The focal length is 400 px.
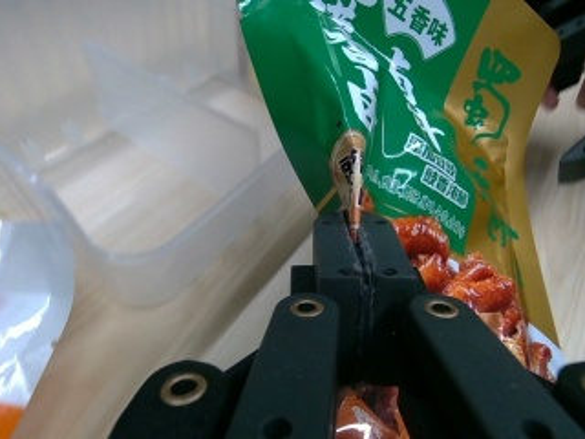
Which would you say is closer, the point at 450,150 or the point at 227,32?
the point at 450,150

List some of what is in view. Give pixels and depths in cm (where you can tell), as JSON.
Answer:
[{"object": "clear box", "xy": [110, 172]}, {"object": "green snack bag", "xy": [403, 117], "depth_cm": 13.3}]

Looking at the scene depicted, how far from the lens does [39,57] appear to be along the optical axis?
21.8cm

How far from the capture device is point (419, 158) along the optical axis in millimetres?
134

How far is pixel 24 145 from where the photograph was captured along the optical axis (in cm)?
23.3

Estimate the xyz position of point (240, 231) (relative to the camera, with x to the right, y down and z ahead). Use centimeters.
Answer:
(-2.8, 0.6, 21.7)

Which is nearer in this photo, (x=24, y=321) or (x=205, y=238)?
(x=24, y=321)

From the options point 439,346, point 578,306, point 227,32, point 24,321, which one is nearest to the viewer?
point 439,346

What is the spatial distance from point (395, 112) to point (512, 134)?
5.9cm

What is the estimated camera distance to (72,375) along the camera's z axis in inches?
6.73

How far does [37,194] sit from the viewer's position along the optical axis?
0.431 ft

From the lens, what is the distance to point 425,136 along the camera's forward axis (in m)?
0.137

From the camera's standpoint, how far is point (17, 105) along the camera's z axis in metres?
0.220

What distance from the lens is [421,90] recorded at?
14.2 centimetres

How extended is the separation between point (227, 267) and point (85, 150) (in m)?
0.127

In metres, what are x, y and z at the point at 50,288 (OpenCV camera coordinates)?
(-0.084, 0.024, 0.142)

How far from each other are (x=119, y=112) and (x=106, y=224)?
77 mm

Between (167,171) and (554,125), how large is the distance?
1.071ft
